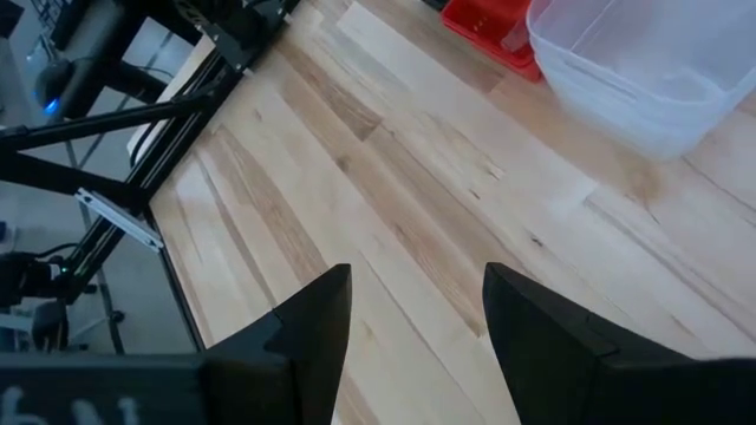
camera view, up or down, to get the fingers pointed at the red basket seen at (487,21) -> Up.
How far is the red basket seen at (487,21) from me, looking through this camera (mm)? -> 422 mm.
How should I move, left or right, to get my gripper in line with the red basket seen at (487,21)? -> Right.
